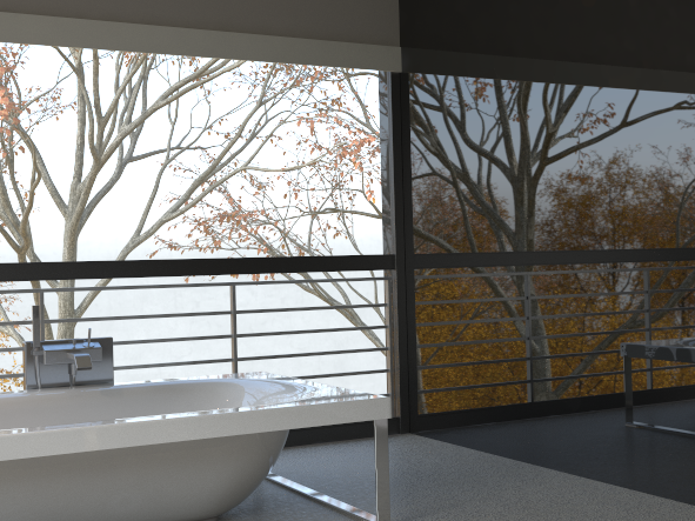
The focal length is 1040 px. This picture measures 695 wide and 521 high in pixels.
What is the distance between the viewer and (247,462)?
161 inches

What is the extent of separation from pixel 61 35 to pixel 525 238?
2.57 meters

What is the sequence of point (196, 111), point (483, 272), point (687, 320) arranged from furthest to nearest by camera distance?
point (196, 111)
point (483, 272)
point (687, 320)

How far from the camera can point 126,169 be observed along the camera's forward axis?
7.34m

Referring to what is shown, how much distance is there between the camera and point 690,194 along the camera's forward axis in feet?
13.8

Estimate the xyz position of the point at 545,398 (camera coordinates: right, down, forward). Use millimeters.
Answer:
(971, 676, 5095)

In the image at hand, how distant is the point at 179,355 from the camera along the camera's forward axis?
23.9 ft

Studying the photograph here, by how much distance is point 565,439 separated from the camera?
4961mm

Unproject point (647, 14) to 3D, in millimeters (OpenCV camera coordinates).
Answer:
(1279, -1049, 4398)

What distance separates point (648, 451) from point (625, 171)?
1.22 meters

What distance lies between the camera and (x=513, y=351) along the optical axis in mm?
5323

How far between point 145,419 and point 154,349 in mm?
3565

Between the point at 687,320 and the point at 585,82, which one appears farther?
the point at 585,82

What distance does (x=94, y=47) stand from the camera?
5.45 meters

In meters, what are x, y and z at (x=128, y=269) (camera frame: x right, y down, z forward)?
(-1.15, 0.05, 5.55)

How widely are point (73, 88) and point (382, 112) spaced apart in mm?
4332

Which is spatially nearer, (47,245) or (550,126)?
(550,126)

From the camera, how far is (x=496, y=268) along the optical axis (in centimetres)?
544

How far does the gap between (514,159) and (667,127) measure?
1.08 metres

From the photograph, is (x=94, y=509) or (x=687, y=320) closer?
(x=94, y=509)

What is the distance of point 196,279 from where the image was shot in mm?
7295

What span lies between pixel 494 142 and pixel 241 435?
88.2 inches

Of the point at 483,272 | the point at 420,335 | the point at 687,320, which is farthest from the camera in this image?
the point at 420,335
